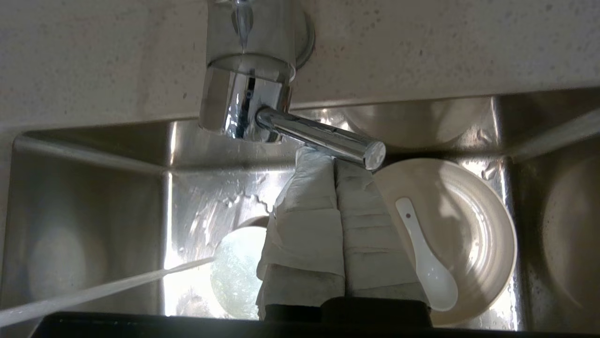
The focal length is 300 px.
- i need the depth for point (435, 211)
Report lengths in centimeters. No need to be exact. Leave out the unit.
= 38
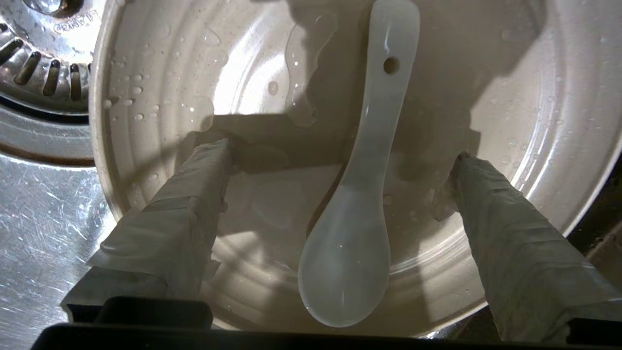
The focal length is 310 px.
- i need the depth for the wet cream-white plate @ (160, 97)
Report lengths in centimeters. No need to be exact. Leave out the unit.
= 11
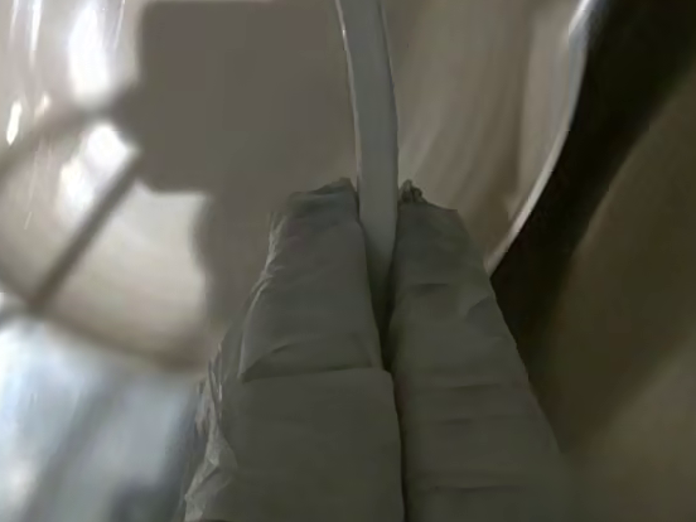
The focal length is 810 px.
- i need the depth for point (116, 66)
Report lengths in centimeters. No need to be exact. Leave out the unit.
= 24
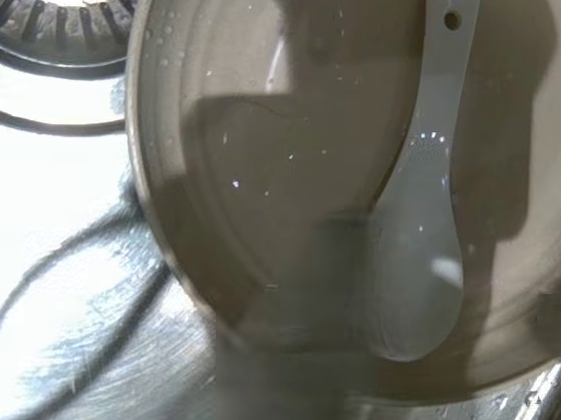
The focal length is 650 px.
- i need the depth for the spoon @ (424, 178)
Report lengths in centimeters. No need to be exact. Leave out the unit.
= 22
